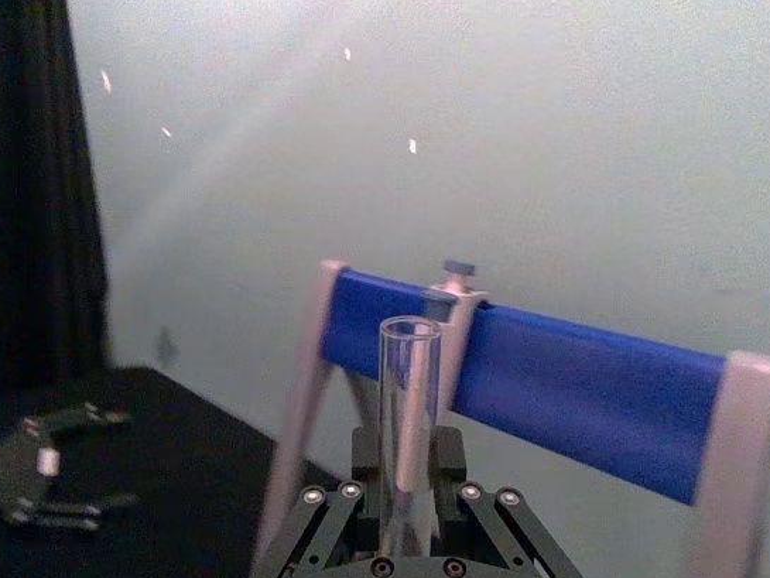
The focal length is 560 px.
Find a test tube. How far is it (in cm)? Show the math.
Location: (417, 366)
Endpoints: (378, 435), (432, 437)
Size in the image = √((432 − 378)² + (437 − 435)²) = 54 px
Real size ≈ 1.4 cm
Depth = focal length × real size / size in the image = 560 × 1.4 / 54 = 14.5 cm
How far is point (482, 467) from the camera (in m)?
0.482
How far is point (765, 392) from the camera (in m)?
0.232
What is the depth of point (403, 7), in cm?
47.0
